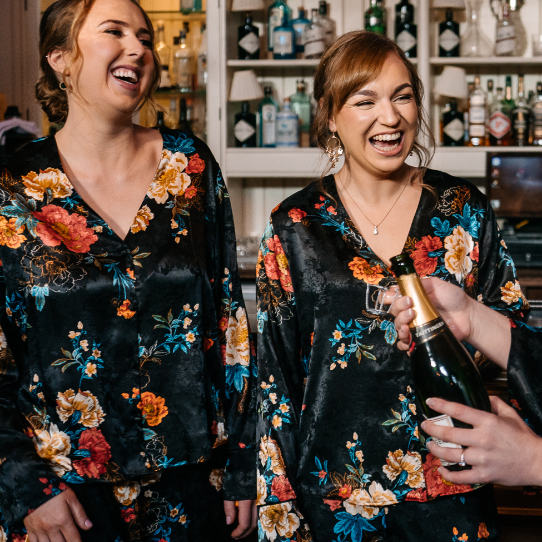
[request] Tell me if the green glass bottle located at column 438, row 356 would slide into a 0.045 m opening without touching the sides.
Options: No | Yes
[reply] No
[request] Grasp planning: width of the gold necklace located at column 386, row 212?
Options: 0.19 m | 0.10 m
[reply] 0.10 m
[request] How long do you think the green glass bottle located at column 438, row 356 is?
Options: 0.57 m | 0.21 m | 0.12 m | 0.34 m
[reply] 0.34 m
